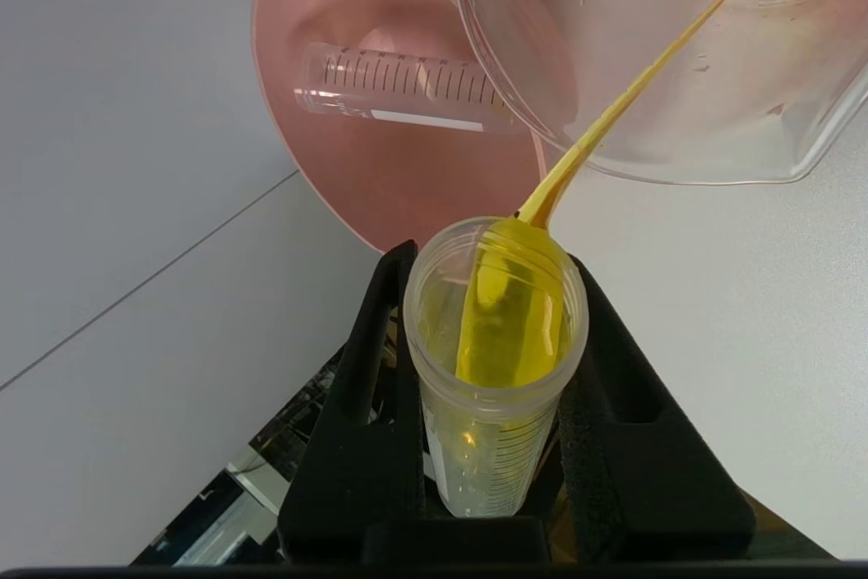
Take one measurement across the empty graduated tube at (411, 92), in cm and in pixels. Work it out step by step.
Physical size ≈ 2.8 cm
Endpoints: (408, 123), (416, 56)
Size in pixels = √((416 - 408)² + (123 - 56)²) = 67 px
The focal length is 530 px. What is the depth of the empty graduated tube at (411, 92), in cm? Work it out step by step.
Depth = focal length · physical size / size in pixels = 530 · 2.8 / 67 = 22.1 cm
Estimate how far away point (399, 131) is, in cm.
28.3
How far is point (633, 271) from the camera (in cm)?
28.8
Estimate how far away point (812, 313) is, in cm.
23.6
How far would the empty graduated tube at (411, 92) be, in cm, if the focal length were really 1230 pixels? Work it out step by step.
Depth = focal length · physical size / size in pixels = 1230 · 2.8 / 67 = 51.4 cm
